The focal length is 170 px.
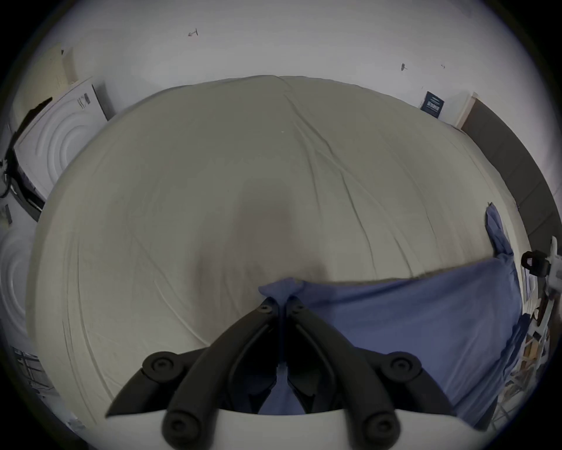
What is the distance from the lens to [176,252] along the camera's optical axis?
0.129 meters

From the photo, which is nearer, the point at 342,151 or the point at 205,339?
the point at 205,339

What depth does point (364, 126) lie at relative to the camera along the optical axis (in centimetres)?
25.4

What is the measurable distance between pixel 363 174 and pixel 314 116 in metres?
0.157

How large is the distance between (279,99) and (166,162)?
0.269 metres

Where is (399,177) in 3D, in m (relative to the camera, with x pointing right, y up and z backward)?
(0.164, 0.067, -0.187)

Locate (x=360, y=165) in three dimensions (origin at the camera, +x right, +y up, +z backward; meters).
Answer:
(0.102, 0.078, -0.191)

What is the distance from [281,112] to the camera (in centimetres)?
25.6

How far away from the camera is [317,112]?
26.5 cm

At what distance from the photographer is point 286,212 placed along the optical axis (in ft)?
0.498

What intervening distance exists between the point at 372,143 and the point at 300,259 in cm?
22.8

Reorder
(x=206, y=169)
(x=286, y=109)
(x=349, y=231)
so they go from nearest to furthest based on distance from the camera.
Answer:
1. (x=349, y=231)
2. (x=206, y=169)
3. (x=286, y=109)

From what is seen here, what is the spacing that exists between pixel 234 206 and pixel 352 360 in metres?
0.147

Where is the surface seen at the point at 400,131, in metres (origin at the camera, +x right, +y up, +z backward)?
(0.267, 0.211, -0.271)

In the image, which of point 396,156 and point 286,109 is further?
point 286,109

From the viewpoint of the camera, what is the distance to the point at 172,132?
0.753ft

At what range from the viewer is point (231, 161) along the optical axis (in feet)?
0.605

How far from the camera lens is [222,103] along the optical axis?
28.9 centimetres

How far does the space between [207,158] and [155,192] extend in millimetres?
78

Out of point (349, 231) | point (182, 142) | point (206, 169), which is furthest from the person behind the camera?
point (182, 142)

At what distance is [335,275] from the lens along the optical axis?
0.126 meters

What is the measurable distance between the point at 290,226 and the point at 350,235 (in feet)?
0.181

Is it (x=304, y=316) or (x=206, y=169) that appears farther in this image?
(x=206, y=169)
